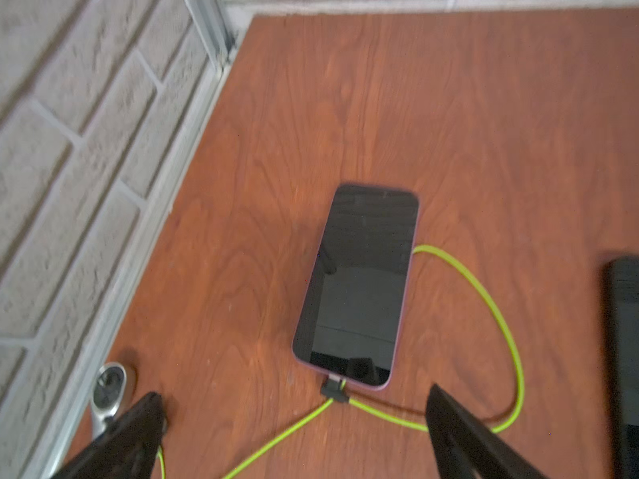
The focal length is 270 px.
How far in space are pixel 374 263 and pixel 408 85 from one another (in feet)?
0.63

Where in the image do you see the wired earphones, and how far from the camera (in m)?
[479,289], 0.209 m

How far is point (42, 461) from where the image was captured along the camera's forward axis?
199mm

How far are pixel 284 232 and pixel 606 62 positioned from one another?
0.33 metres

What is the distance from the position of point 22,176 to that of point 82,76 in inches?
3.69

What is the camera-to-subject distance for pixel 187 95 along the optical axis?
0.33 metres

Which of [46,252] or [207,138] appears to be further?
[207,138]

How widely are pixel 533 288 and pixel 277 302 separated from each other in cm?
18.9

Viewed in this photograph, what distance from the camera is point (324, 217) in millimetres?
246

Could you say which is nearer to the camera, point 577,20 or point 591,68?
point 591,68

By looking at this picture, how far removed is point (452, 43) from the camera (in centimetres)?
31.3

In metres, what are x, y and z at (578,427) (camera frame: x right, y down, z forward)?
(0.155, 0.106, 0.173)

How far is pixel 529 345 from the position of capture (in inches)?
7.56

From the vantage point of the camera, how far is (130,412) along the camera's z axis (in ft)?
0.24

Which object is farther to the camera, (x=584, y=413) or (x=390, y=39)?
(x=390, y=39)

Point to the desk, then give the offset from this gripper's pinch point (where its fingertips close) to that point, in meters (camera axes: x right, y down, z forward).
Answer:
(458, 124), offset (0.137, -0.153, 0.174)

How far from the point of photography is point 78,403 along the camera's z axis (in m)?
0.22

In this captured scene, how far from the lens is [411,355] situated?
19.6cm

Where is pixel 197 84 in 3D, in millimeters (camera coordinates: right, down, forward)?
(-160, -188, 341)
